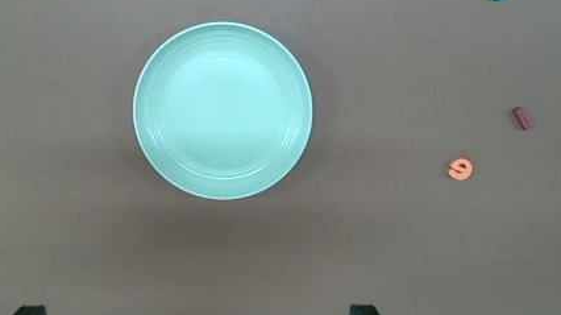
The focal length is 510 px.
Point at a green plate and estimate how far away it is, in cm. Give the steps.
Location: (223, 100)
Opposite edges: (133, 110), (311, 110)
Apparent span = 311 − 133 = 178 px
True span ≈ 19.5 cm
Distance from the camera = focal length × true span / apparent span = 510 × 19.5 / 178 = 55.9 cm
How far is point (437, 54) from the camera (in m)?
0.572
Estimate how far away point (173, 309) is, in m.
0.627
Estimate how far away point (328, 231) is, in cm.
60.9
